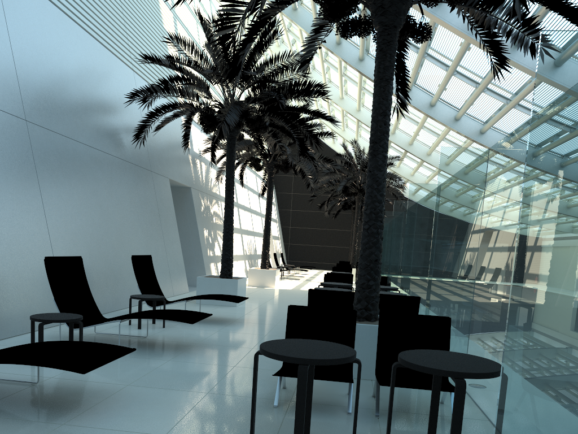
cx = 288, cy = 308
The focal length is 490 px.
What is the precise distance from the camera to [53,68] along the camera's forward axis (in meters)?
8.83

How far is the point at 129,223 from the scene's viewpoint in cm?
1102

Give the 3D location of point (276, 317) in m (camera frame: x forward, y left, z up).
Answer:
(10.28, 0.25, -0.19)

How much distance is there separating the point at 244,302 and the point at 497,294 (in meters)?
8.45

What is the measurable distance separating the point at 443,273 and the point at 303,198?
31516mm

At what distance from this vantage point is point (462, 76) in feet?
45.1

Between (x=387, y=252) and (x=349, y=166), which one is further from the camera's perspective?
(x=349, y=166)

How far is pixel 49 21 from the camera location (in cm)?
893

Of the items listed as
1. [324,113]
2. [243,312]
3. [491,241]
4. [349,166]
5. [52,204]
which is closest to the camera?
[491,241]

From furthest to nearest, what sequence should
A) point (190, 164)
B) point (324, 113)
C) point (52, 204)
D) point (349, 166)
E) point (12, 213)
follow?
point (349, 166), point (190, 164), point (324, 113), point (52, 204), point (12, 213)

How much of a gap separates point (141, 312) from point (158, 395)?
103 inches

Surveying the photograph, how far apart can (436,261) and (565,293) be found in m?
2.85

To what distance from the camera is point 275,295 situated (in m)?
15.1

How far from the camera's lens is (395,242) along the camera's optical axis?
36.2ft

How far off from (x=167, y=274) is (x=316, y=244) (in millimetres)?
24306

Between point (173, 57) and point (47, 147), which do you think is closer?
point (47, 147)

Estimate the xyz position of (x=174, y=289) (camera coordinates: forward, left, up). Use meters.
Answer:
(13.19, 3.06, 0.51)

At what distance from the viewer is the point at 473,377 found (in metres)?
3.03

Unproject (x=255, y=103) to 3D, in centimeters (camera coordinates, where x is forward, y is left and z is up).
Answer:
(1251, 85, 522)

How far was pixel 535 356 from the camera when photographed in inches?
107

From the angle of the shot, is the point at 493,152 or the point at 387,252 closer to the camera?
the point at 493,152

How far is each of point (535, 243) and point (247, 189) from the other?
78.2 ft

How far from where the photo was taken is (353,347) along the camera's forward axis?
4.96 meters
